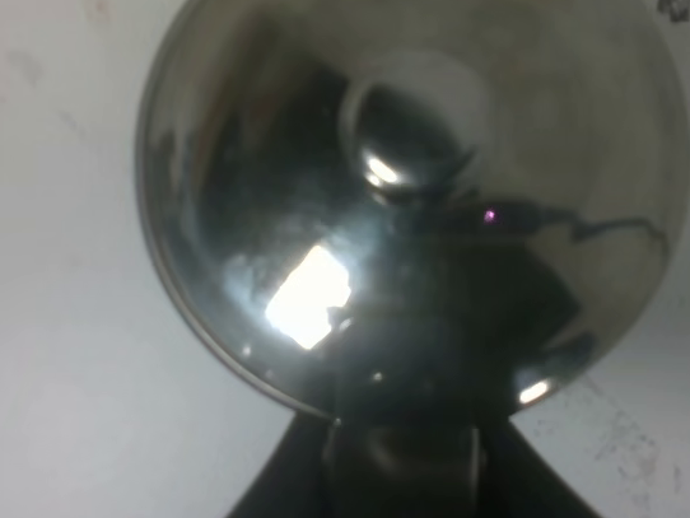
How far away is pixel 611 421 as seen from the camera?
234mm

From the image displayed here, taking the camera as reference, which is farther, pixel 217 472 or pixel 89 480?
pixel 217 472

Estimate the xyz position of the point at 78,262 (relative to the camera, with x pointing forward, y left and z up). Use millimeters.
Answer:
(240, 81, -1)

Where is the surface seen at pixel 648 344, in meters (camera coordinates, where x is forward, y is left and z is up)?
(0.233, -0.091, -0.026)

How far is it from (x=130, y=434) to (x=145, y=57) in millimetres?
156

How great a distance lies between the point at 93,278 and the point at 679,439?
18.3cm

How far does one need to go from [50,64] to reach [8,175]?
0.118 feet

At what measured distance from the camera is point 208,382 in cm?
23.9

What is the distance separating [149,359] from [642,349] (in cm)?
14.9

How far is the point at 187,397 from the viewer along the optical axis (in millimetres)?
239

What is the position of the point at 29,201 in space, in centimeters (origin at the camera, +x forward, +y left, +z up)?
(24.0, 9.6, 1.7)

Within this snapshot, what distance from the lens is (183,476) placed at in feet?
0.787

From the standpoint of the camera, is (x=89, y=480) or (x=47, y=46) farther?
(x=47, y=46)

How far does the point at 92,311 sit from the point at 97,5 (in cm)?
9.2

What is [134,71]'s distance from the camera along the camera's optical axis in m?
0.237

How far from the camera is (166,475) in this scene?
0.240 meters

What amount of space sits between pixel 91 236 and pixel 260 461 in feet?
0.281

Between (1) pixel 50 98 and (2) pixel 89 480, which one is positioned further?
(1) pixel 50 98

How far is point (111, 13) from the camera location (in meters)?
0.237

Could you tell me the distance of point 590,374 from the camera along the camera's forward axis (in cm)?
23.4

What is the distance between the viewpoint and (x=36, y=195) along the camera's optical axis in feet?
0.787
